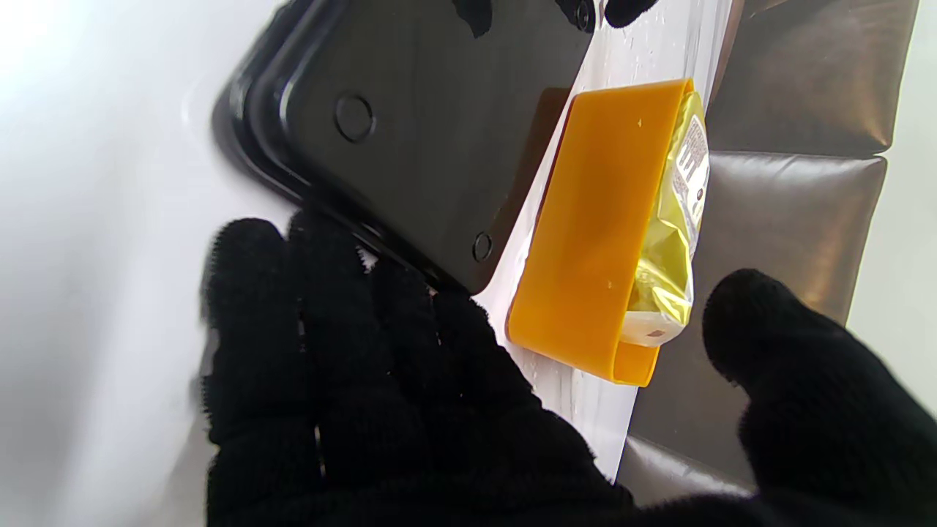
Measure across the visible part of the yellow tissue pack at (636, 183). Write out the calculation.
Actual span ~ 15.4 cm
Edges: (582, 369), (667, 82)
Span in pixels = sqrt((667 - 582)**2 + (369 - 82)**2) = 299 px
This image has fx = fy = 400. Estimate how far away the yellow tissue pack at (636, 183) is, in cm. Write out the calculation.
Distance from the camera = focal length * actual span / span in pixels = 400 * 15.4 / 299 = 20.6 cm
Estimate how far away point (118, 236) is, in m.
0.086
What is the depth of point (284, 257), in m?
0.102
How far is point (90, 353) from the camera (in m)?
0.086
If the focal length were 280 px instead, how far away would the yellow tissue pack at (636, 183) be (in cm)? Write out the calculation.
Distance from the camera = focal length * actual span / span in pixels = 280 * 15.4 / 299 = 14.4 cm
